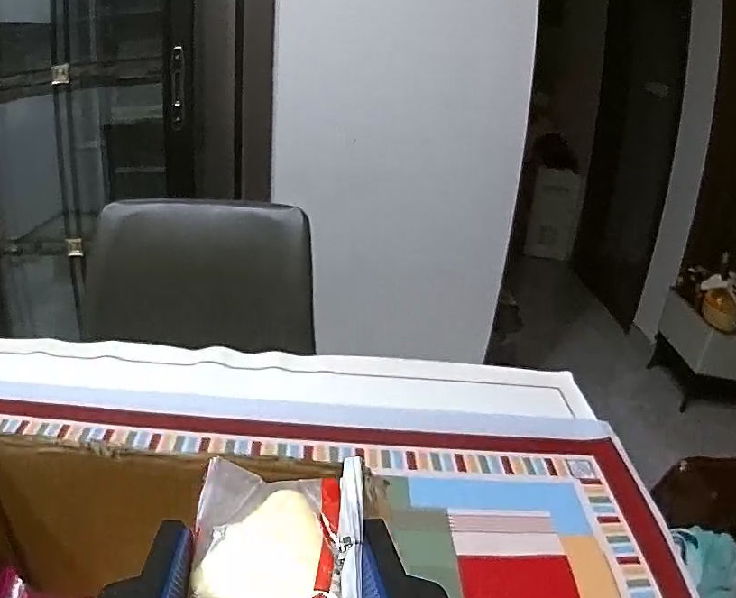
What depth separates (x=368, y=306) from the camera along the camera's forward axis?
1.432m

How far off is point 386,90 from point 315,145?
0.691ft

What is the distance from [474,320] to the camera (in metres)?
1.461

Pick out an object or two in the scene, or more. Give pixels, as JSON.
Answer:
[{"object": "clear-and-red wrapped pastry", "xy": [272, 558]}]

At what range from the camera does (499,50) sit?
118.1 centimetres

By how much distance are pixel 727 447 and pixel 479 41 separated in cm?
177.1

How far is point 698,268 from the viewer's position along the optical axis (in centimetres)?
212.2

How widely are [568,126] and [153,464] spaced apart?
3643 millimetres

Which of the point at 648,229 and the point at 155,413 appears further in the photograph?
the point at 648,229

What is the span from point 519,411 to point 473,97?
0.859 meters

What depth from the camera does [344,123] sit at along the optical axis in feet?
4.071

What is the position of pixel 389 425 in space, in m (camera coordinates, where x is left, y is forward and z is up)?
(-0.023, 0.558, -0.127)

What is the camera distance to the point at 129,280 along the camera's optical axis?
85.6 centimetres

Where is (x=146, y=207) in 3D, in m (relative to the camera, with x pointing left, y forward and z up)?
(0.361, 0.869, 0.162)

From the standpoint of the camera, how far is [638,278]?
8.669 feet

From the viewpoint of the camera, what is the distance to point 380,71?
3.919 feet

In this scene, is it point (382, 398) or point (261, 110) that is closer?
point (382, 398)

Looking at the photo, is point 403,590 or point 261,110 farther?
point 261,110
